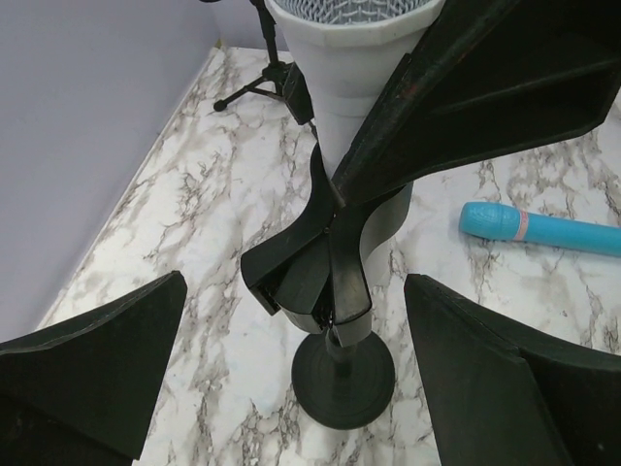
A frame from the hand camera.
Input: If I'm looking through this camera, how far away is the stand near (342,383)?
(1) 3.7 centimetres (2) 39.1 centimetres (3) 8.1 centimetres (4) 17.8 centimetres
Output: (2) 39.1 centimetres
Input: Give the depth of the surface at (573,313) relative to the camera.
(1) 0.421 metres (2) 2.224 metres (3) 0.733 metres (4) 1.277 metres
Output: (1) 0.421 metres
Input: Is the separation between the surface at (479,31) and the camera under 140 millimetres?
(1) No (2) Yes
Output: (2) Yes
